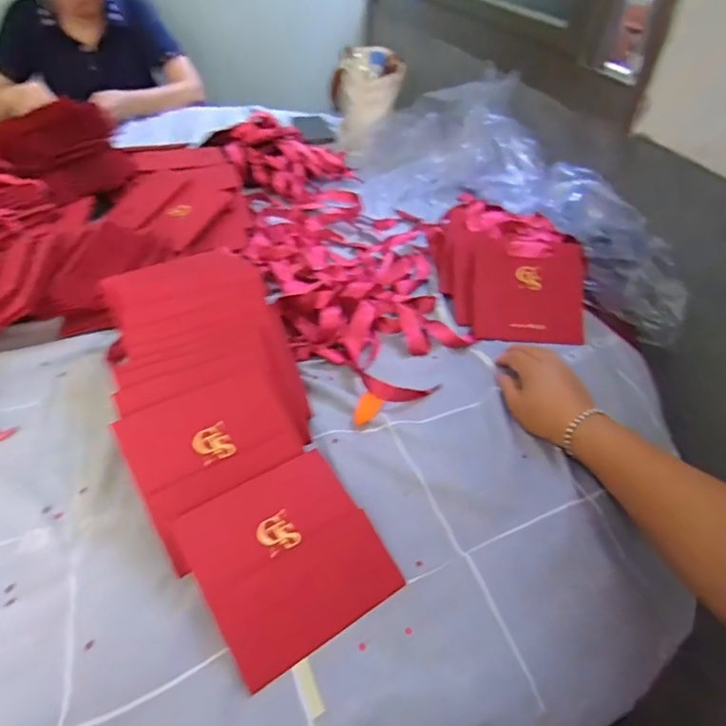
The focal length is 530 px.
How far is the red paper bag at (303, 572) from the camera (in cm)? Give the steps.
Edges: (235, 488), (319, 648)
True size ~ 14.4 cm
Size in the image = sqrt((319 - 235)**2 + (648 - 488)**2) = 181 px
Distance from the camera = focal length * true size / size in the image = 530 * 14.4 / 181 = 42.2 cm
